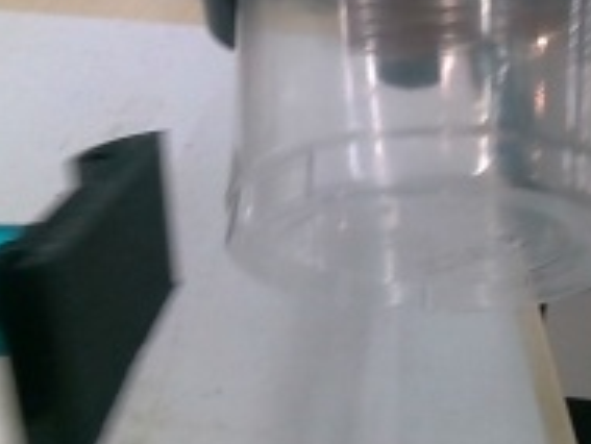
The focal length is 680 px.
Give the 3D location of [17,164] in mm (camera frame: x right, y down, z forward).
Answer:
(-149, -32, 375)

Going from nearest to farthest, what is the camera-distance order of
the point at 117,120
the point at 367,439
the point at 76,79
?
1. the point at 367,439
2. the point at 117,120
3. the point at 76,79

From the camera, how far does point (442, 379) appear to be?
26.9 centimetres

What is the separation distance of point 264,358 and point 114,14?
39.2 centimetres

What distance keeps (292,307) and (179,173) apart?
117 millimetres

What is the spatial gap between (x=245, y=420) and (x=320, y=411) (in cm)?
2.8

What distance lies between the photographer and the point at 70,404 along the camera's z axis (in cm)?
7.8

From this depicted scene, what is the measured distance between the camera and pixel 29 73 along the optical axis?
457mm

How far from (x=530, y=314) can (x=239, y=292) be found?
12.9 centimetres

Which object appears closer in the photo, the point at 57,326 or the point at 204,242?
the point at 57,326

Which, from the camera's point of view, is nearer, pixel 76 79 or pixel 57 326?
pixel 57 326

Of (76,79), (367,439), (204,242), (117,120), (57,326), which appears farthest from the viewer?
(76,79)

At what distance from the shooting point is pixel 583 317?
1149 mm

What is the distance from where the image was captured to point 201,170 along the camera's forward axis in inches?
14.81

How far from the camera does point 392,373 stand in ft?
0.887

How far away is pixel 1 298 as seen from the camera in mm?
75

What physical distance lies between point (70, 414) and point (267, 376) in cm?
19.5

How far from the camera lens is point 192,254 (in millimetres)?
322

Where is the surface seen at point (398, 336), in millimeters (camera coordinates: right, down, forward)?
(44, 47, 286)

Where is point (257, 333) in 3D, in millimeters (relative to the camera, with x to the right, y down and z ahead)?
(-15, 45, 286)

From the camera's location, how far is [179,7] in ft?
1.911

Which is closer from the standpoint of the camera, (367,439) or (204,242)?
(367,439)
